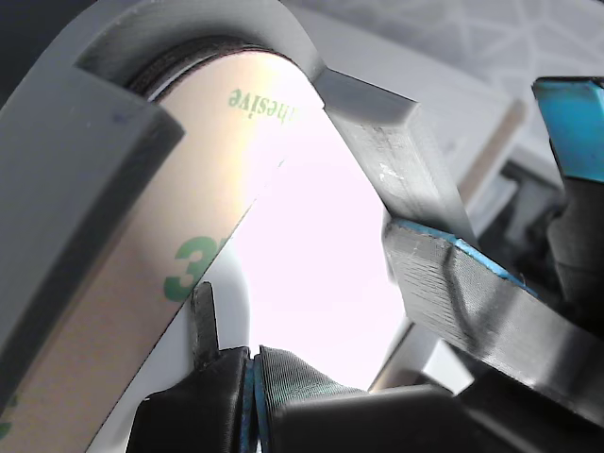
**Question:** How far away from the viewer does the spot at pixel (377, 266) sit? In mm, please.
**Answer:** 161 mm.

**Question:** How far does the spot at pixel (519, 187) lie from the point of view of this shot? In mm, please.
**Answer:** Looks like 2053 mm.

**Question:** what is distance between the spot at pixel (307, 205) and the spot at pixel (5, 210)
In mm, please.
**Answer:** 65 mm

